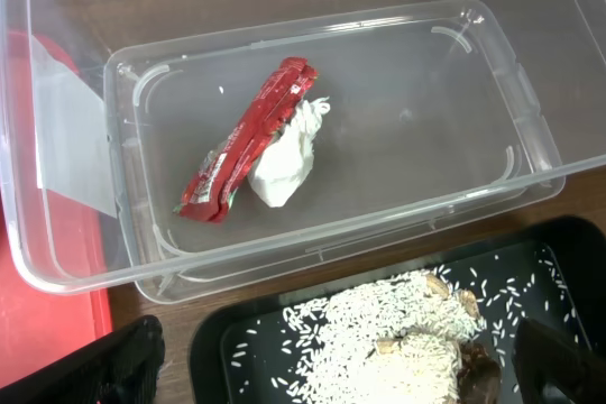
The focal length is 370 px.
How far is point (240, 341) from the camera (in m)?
0.23
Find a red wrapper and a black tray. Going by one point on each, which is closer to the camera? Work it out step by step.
Red wrapper: pixel (208, 196), depth ≈ 20.7 cm
Black tray: pixel (559, 248), depth ≈ 26.3 cm
Depths: 20.7 < 26.3
Answer: red wrapper
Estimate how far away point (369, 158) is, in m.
0.27
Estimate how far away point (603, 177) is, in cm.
29.3
